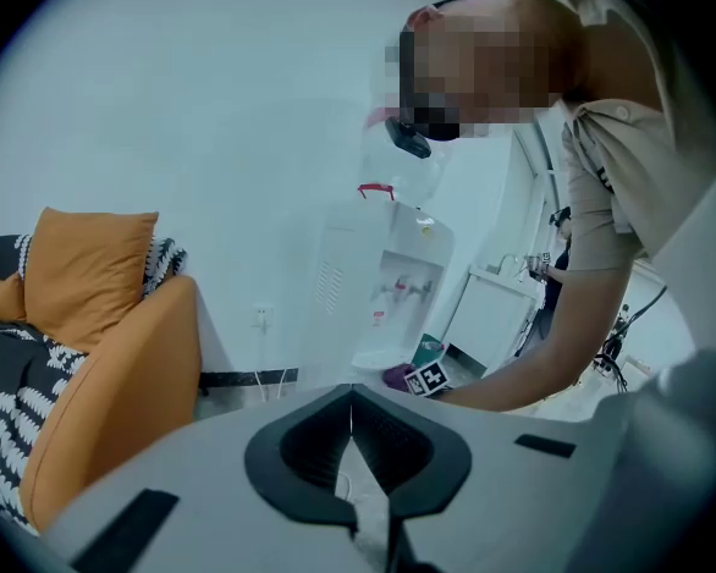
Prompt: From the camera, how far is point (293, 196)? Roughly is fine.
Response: Looks like 0.55 m.

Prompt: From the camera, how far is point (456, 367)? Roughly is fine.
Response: Looks like 1.27 m.

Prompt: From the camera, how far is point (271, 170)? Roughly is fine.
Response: Looks like 0.49 m.

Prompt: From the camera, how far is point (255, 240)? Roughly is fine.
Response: Looks like 0.53 m.

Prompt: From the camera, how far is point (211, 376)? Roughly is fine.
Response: Looks like 0.57 m.

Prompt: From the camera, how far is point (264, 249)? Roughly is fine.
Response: Looks like 0.56 m.

